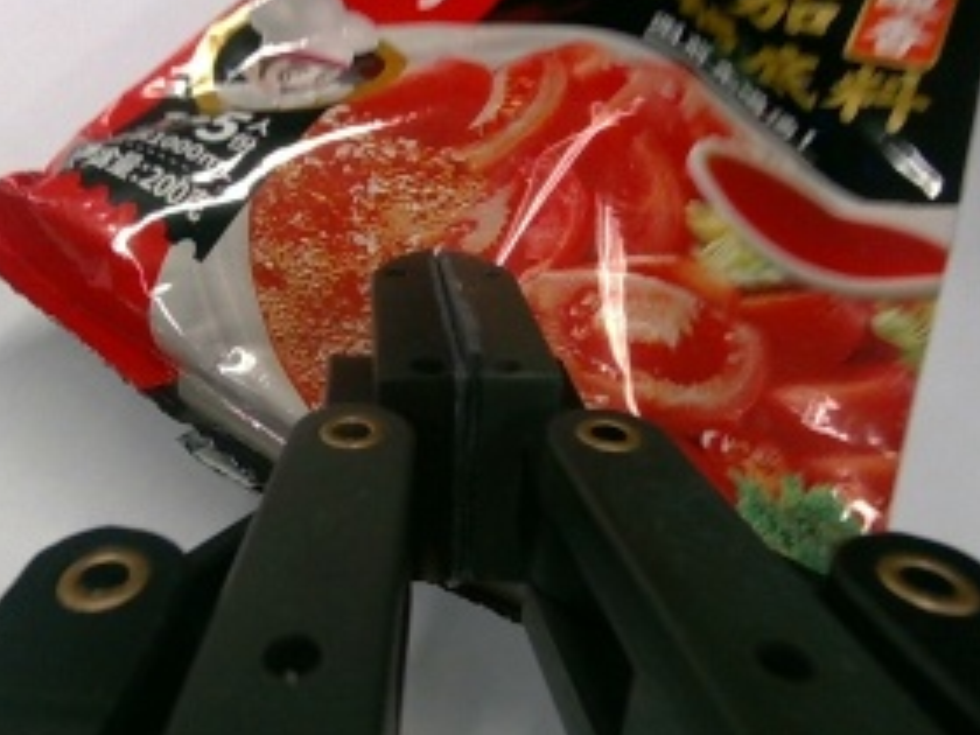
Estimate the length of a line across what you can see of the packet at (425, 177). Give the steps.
Real span ≈ 15.0 cm
Edge pixels: (85, 128), (947, 254)
Span in pixels = √((947 − 85)² + (254 − 128)²) = 871 px
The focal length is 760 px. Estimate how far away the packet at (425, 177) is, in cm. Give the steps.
Depth = focal length × real span / span in pixels = 760 × 15.0 / 871 = 13.1 cm
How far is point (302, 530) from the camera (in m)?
0.061
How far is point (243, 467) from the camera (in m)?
0.104
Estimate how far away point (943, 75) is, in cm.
16.0
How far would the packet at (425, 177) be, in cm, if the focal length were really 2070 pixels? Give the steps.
Depth = focal length × real span / span in pixels = 2070 × 15.0 / 871 = 35.6 cm
